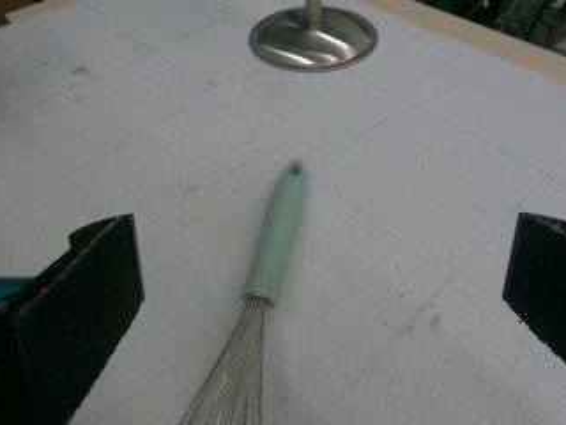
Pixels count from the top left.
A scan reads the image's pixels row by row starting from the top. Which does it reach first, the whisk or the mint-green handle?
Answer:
the mint-green handle
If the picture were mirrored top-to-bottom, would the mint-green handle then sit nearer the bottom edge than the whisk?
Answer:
yes
